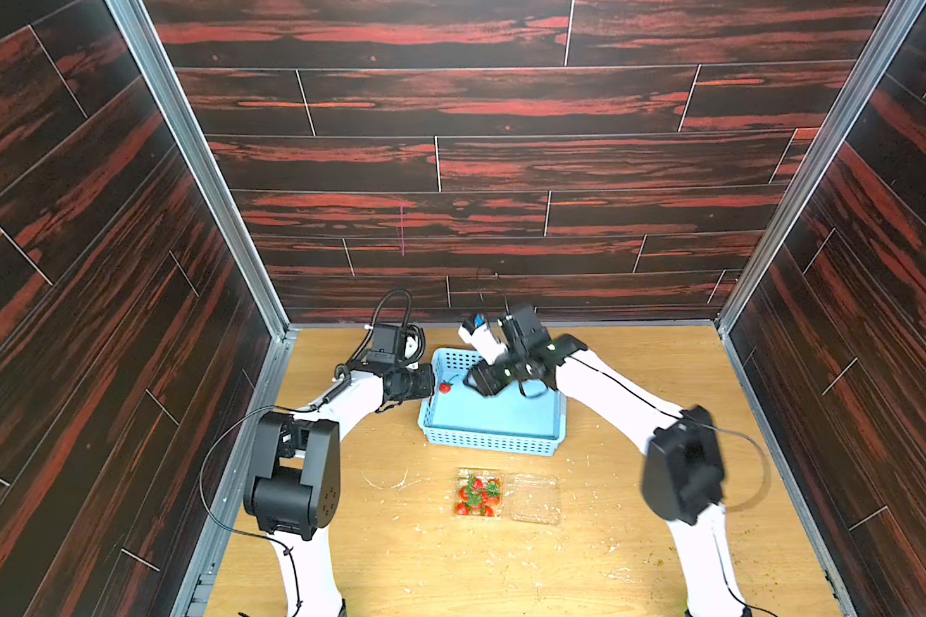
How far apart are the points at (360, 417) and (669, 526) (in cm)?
44.5
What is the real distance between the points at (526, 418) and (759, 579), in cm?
51.8
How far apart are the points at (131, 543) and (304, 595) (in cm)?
35.9
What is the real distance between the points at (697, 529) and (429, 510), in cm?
50.2
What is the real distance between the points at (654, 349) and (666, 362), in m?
0.062
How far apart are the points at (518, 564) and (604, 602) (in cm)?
15.9
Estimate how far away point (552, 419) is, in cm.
102.9
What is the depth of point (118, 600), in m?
0.715
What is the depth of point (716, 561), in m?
0.609
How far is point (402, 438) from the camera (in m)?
1.021
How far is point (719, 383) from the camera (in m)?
1.120
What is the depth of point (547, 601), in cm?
81.3
